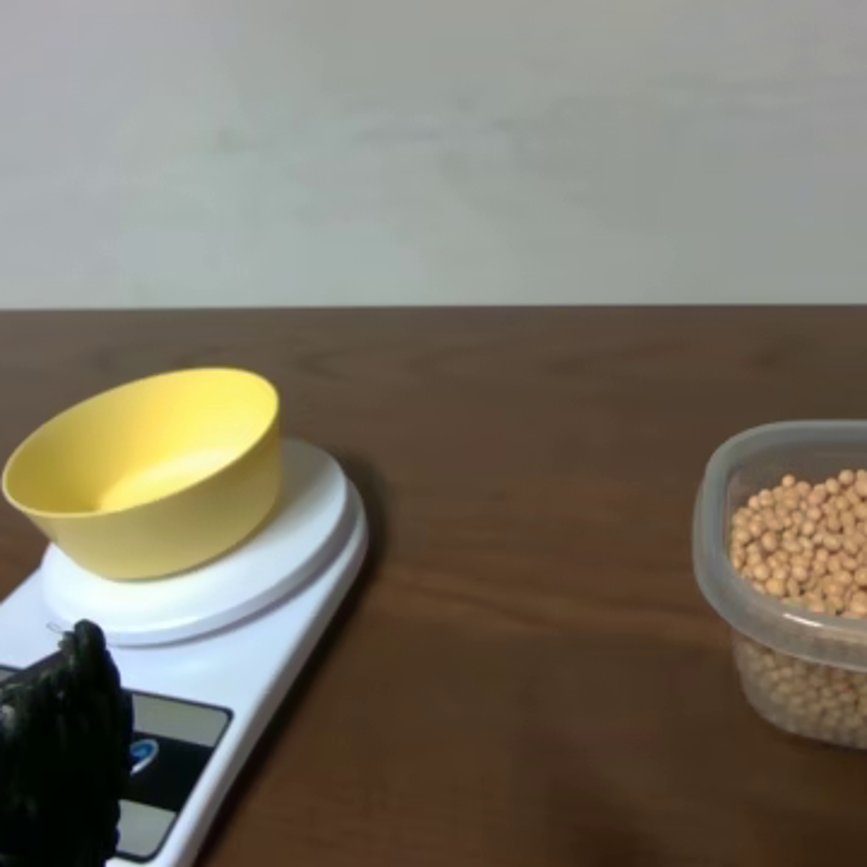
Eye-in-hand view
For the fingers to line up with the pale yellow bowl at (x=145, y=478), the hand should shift 7 inches left.
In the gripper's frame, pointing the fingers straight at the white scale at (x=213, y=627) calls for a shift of 4 inches left and 5 inches down.
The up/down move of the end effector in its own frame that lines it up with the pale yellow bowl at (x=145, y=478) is 4 inches down.
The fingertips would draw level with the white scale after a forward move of 7 inches.
